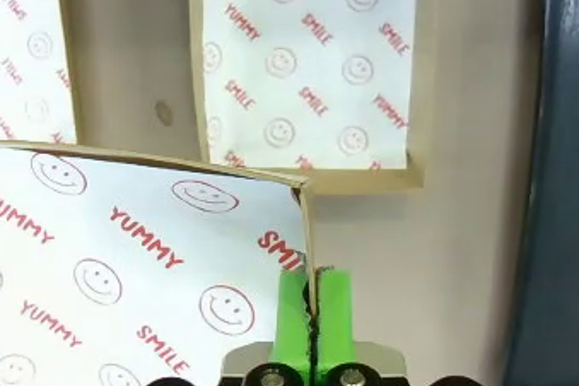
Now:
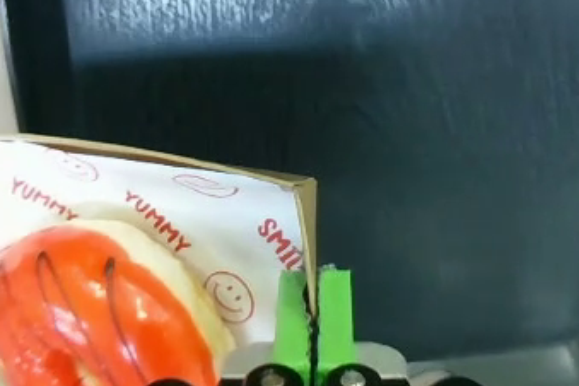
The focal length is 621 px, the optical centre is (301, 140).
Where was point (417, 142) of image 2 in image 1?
out of view
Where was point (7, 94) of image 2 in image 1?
[482, 221]
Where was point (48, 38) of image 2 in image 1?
[534, 193]
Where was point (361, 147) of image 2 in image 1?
out of view
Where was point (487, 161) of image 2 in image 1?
out of view
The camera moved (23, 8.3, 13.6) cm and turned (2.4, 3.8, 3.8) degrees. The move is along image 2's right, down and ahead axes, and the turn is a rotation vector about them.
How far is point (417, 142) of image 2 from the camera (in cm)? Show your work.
Same point in image 1: out of view, so can't triangulate
Depth by eye ≈ 26.5 cm
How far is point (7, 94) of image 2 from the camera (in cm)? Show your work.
Same point in image 1: (482, 221)
Lens distortion: too large to triangulate
Depth by eye ≈ 26.2 cm
